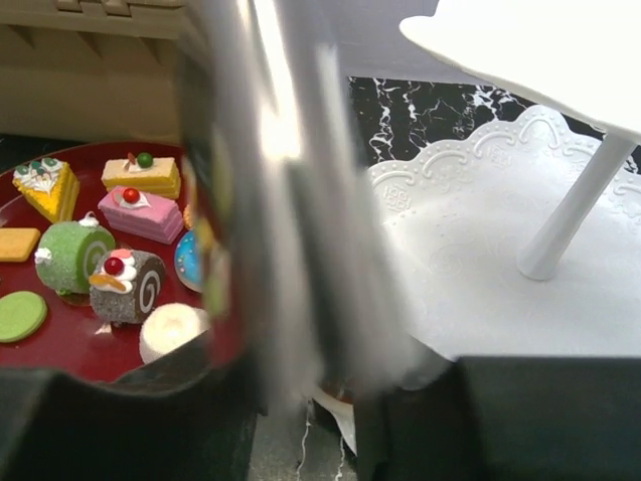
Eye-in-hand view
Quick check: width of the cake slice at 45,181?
59 millimetres

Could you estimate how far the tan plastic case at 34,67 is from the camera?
401 millimetres

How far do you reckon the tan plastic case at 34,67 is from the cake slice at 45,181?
107 millimetres

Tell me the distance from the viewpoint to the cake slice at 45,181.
397 millimetres

